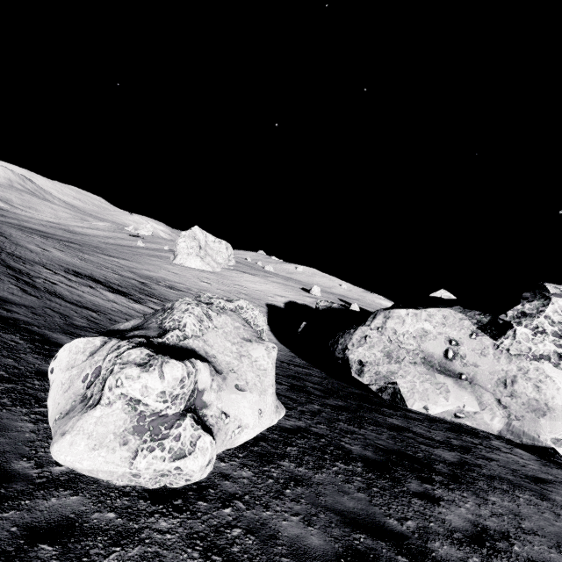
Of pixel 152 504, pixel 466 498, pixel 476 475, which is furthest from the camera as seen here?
pixel 476 475

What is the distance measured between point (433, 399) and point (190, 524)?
11.7 m

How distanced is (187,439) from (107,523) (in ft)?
3.69

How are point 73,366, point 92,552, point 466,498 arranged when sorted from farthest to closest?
point 466,498, point 73,366, point 92,552

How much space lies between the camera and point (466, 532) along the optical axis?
5453 millimetres

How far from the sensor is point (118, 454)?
358 cm

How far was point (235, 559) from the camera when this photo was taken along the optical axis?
3.33 m

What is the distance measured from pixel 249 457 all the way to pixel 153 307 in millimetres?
17346

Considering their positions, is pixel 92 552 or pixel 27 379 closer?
pixel 92 552

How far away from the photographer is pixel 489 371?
38.6ft

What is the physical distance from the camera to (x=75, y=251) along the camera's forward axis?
3055 cm

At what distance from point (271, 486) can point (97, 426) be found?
3.08 metres

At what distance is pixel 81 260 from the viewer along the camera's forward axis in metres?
26.8

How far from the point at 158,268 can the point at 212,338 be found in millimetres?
36165

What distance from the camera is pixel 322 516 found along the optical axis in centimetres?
457

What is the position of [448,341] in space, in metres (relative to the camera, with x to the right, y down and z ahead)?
(7.84, 2.82, 13.16)

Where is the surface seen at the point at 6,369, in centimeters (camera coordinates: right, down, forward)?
(-550, 177, 564)

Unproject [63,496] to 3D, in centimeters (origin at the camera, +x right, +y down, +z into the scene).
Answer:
(-260, 257, 336)

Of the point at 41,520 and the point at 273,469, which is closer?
the point at 41,520

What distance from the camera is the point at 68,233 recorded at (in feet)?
208

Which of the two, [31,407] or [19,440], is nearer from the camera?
[19,440]

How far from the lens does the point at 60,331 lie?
895cm

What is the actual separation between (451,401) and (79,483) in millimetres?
12919
